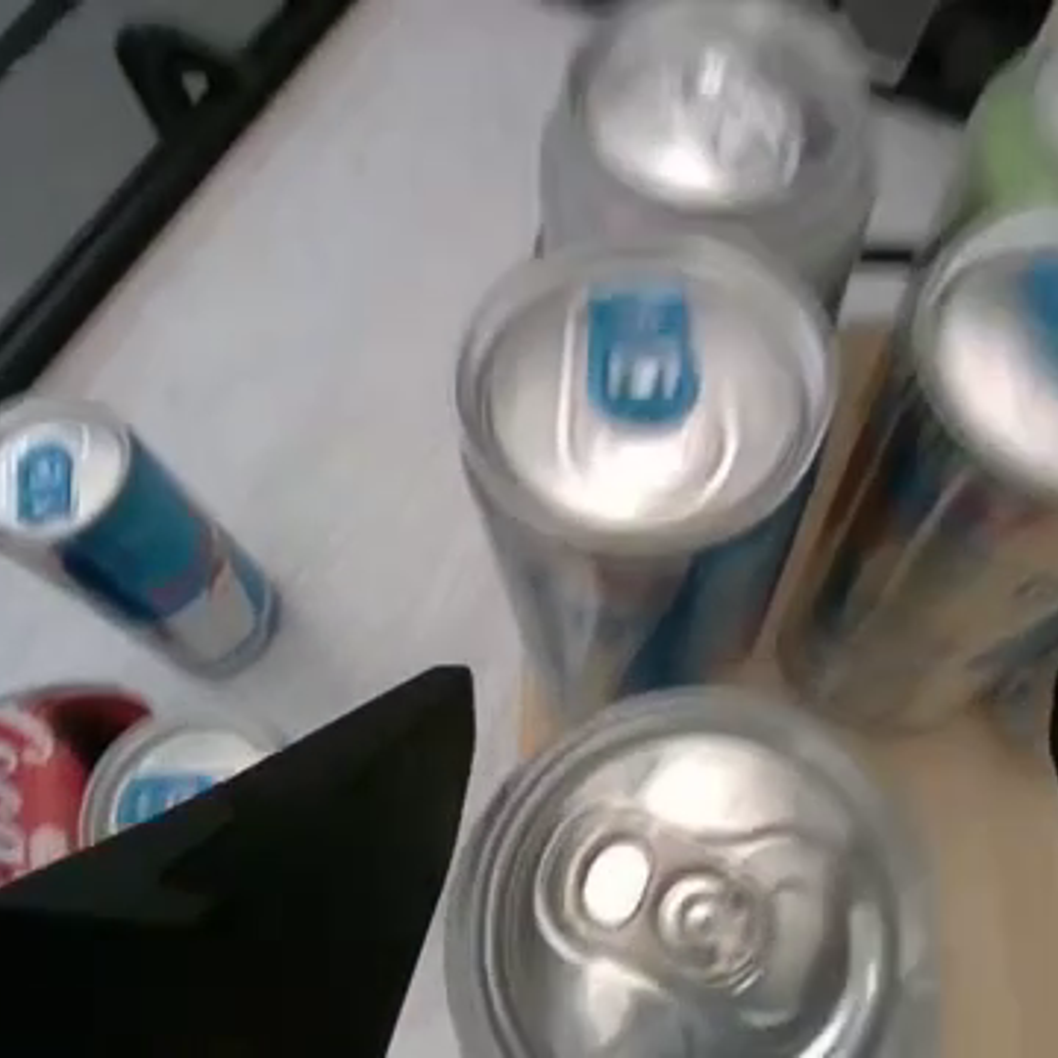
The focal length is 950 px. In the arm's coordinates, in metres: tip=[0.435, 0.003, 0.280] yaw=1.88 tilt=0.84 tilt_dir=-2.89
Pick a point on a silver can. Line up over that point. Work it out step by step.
Silver can: at (695, 880)
Spot straight below the gripper: (740, 735)
Gap right in the image ≈ -0.005 m
Gap up in the image ≈ -0.017 m
Image right, in the arm's axes = (cos(yaw), sin(yaw)) = (cos(1.88), sin(1.88)) = (-0.304, 0.953)
Image up, in the arm's axes = (-sin(yaw), cos(yaw)) = (-0.953, -0.304)
Move = gap right · image right + gap up · image up = -0.005 · (-0.304, 0.953) + (-0.017) · (-0.953, -0.304) = (0.018, 0.000) m
Target = tip + move = (0.435, 0.003) + (0.018, 0.000) = (0.453, 0.003) m
Distance to move = √(0.018² + 0.000²) = 0.018 m
Lined up to begin with (within 0.02 m)? 0.018 < 0.02, so yes
